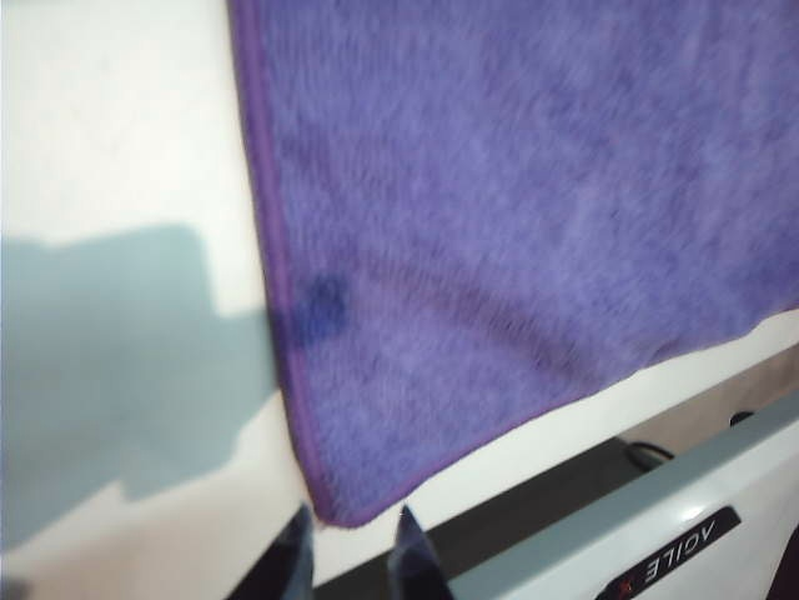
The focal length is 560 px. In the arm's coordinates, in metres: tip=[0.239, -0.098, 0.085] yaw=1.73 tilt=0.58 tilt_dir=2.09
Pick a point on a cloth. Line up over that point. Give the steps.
Cloth: at (524, 213)
Going straight down, the gripper lands at: (254, 389)
Error right in the picture ≈ 0.080 m
Error up in the picture ≈ 0.040 m
Picture right, in the arm's axes = (cos(yaw), sin(yaw)) = (cos(1.73), sin(1.73)) = (-0.159, 0.987)
Picture up, in the arm's axes = (-sin(yaw), cos(yaw)) = (-0.987, -0.159)
Move = error right × picture right + error up × picture up = 0.080 × (-0.159, 0.987) + 0.040 × (-0.987, -0.159) = (-0.052, 0.073) m
New position = tip + move = (0.239, -0.098) + (-0.052, 0.073) = (0.187, -0.025) m
Distance to move = √((-0.052)² + 0.073²) = 0.090 m
Lined up already (within 0.02 m)? 0.090 ≥ 0.02, so no
